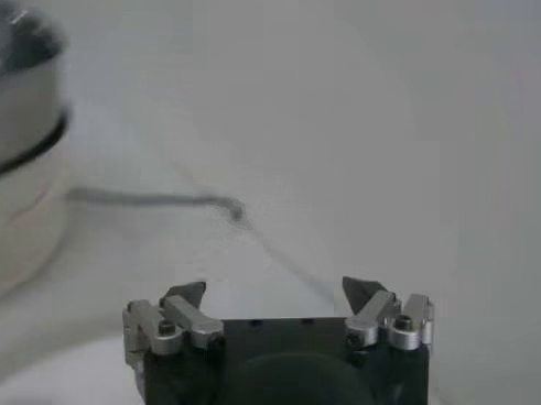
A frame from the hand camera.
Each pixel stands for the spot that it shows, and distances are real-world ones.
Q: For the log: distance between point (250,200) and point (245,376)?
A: Just about 0.440 m.
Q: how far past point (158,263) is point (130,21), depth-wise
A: Looks like 0.154 m.
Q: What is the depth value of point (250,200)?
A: Roughly 0.564 m.
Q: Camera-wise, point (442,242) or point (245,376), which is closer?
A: Point (245,376) is nearer.
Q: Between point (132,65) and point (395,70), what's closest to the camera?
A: Closer: point (395,70)
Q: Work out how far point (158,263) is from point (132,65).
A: 0.383 m or so.
